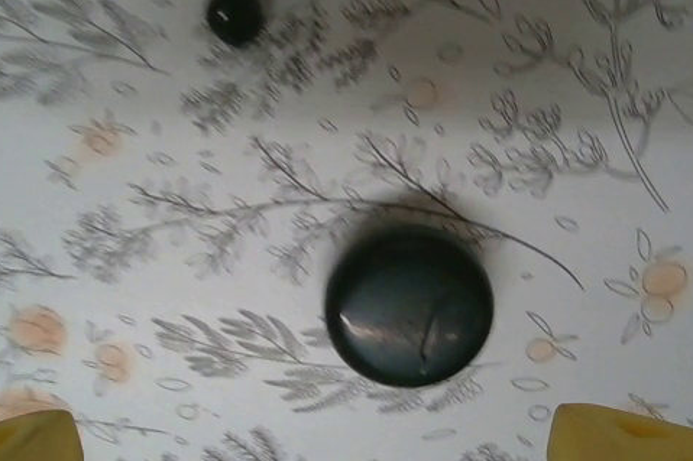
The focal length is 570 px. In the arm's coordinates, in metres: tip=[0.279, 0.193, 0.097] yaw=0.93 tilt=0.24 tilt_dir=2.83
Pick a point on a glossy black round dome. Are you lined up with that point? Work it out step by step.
Glossy black round dome: at (407, 307)
Going straight down, the gripper lands at: (330, 289)
Offset right in the picture ≈ 0.022 m
Offset up in the picture ≈ -0.005 m
Picture right, in the arm's axes = (cos(yaw), sin(yaw)) = (cos(0.93), sin(0.93)) = (0.598, 0.802)
Picture up, in the arm's axes = (-sin(yaw), cos(yaw)) = (-0.802, 0.598)
Move = offset right × picture right + offset up × picture up = 0.022 × (0.598, 0.802) + (-0.005) × (-0.802, 0.598) = (0.017, 0.015) m
Goal = tip + move = (0.279, 0.193) + (0.017, 0.015) = (0.296, 0.208) m
Length of the move = √(0.017² + 0.015²) = 0.023 m
Lined up (within 0.02 m)? 0.023 ≥ 0.02, so no
